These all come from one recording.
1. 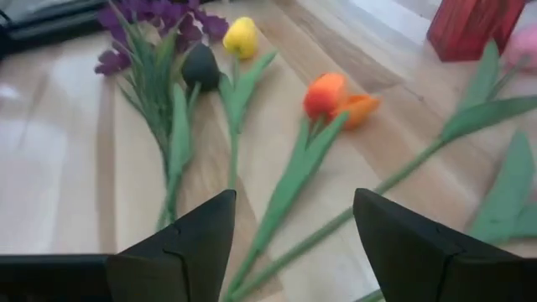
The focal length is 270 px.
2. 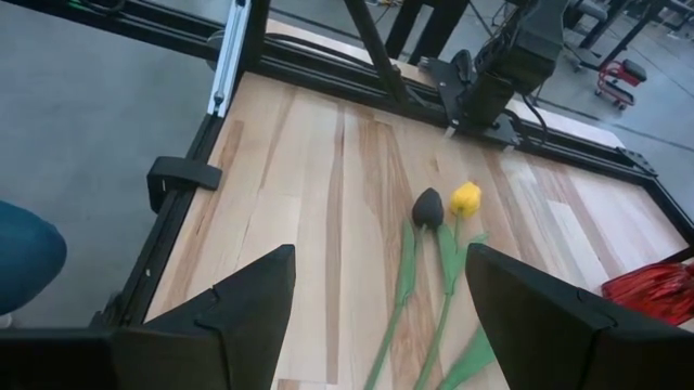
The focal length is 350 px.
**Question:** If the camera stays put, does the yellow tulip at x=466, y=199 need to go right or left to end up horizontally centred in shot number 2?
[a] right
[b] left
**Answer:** [b]

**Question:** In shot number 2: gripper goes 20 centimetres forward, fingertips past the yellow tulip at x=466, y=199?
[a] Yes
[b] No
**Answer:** [b]

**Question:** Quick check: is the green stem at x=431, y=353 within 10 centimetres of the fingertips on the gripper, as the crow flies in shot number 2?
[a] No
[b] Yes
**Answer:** [a]

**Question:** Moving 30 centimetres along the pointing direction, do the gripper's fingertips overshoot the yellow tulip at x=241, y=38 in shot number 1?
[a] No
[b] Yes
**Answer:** [b]

